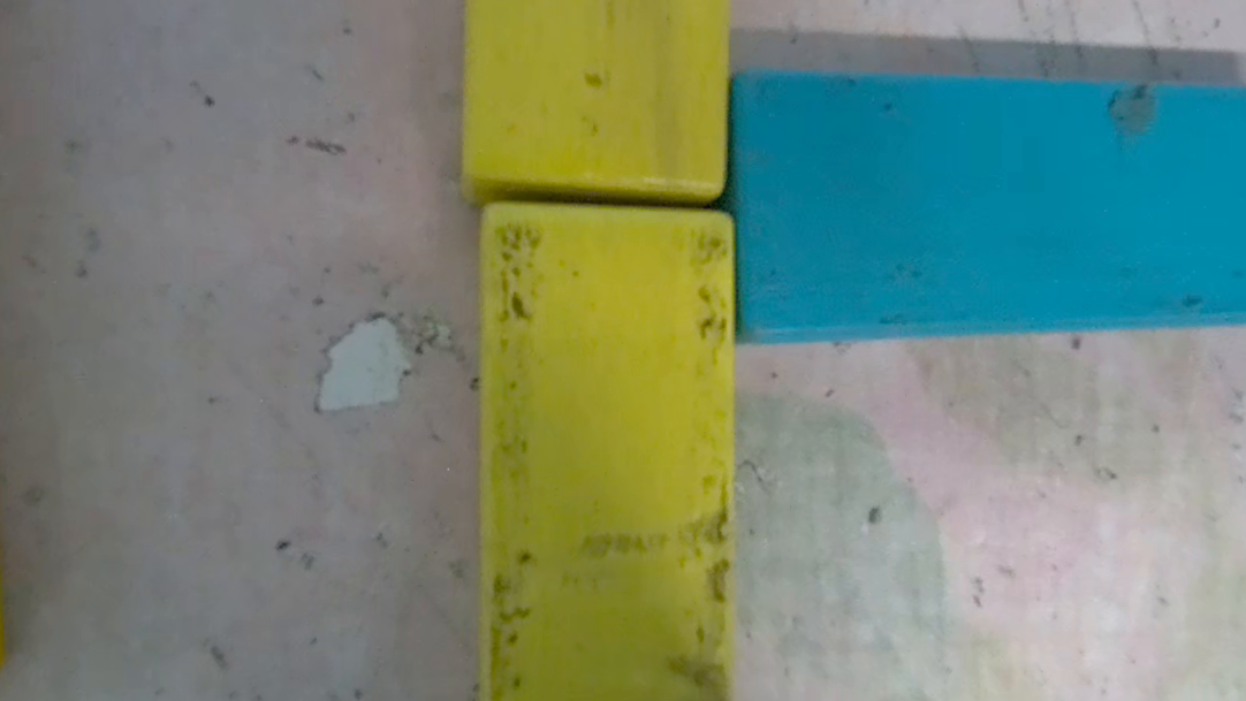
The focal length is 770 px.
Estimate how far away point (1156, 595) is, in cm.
11.4
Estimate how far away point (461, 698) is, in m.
0.095
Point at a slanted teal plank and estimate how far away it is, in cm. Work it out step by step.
Location: (934, 207)
Opposite edges: (1043, 82), (1043, 330)
Apparent span = 330 - 82 = 248 px
Real span ≈ 2.9 cm
Depth = focal length * real span / apparent span = 770 * 2.9 / 248 = 9.0 cm
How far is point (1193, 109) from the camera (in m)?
0.099
